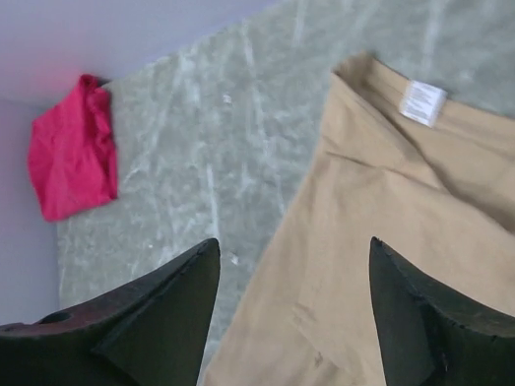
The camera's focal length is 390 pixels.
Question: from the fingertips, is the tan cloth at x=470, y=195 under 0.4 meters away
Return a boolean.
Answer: True

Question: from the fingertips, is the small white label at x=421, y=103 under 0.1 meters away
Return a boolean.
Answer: False

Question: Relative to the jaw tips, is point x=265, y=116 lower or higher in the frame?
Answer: Higher

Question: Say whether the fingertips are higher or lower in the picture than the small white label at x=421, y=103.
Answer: Lower

